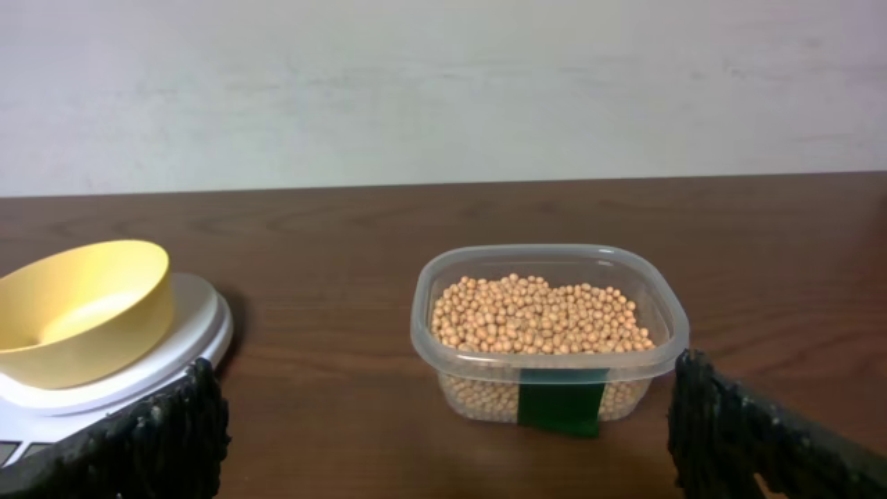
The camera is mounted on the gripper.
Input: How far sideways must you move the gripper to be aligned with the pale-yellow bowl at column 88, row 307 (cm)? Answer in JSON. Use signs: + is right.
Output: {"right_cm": -26.5}
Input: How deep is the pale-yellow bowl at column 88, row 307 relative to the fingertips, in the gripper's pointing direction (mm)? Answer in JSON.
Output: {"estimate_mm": 212}
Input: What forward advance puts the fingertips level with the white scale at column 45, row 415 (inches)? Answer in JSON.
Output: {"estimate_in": 5.2}
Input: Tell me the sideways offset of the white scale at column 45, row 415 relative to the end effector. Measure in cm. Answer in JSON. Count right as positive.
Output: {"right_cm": -24.2}
